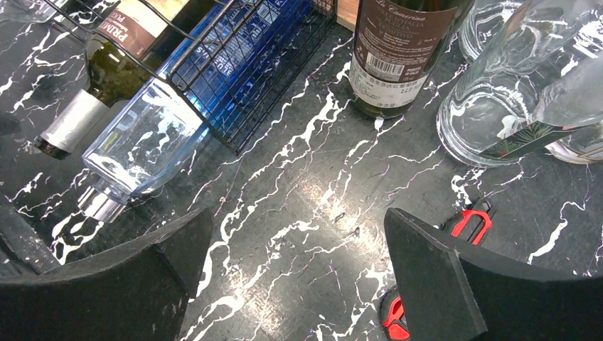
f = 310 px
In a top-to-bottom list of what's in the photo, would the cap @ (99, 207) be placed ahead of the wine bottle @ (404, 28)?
no
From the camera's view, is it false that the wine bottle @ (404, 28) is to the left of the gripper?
yes
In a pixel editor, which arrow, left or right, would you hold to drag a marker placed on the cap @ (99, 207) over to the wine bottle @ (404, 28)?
right
